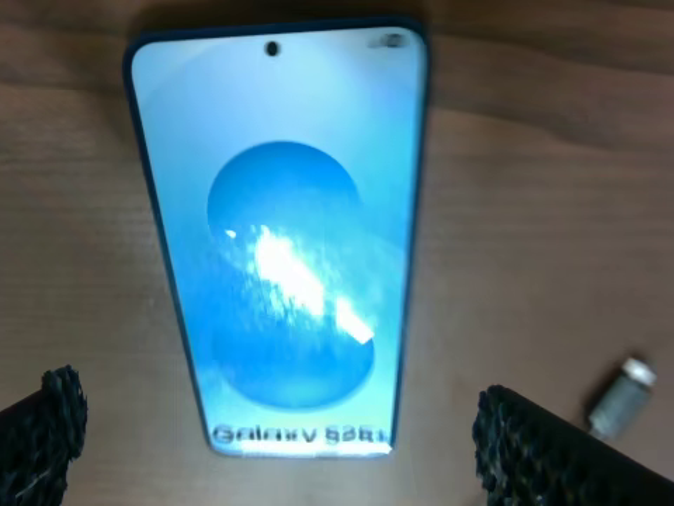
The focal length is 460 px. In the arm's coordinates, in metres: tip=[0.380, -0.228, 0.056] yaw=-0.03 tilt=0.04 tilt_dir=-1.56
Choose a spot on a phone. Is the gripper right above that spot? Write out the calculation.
Phone: pixel (280, 106)
Spot straight below the gripper: (275, 285)
Offset right in the image: about 0.001 m
Offset up in the image: about 0.053 m
Image right, in the arm's axes = (cos(yaw), sin(yaw)) = (cos(-0.03), sin(-0.03)) = (1.000, -0.030)
Image up, in the arm's axes = (-sin(yaw), cos(yaw)) = (0.030, 1.000)
Move = offset right * image right + offset up * image up = 0.001 * (1.000, -0.030) + 0.053 * (0.030, 1.000) = (0.003, 0.053) m
New position = tip + move = (0.380, -0.228) + (0.003, 0.053) = (0.383, -0.175) m
Length of the move = sqrt(0.003^2 + 0.053^2) = 0.053 m
Lined up (within 0.02 m)? 0.053 >= 0.02, so no
